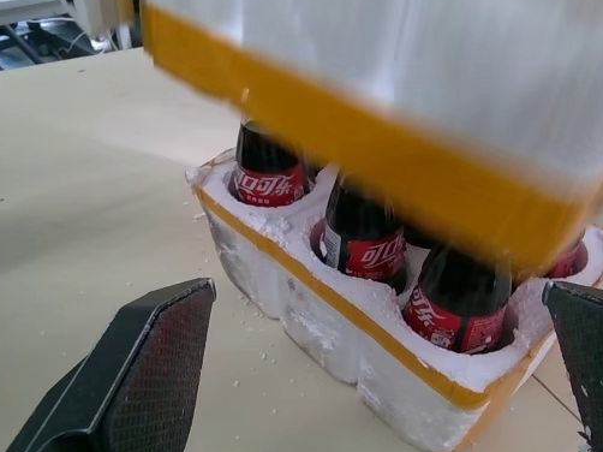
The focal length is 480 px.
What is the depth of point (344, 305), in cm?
26.8
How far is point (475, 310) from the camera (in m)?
0.231
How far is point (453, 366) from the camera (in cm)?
22.8
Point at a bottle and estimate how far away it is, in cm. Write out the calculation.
Pixel: (454, 308)
Edge pixels: (417, 286), (502, 319)
Apparent size = √((502 - 417)² + (319 - 286)²) = 91 px
Actual size ≈ 4.5 cm
Distance from the camera = focal length · actual size / apparent size = 480 · 4.5 / 91 = 23.7 cm
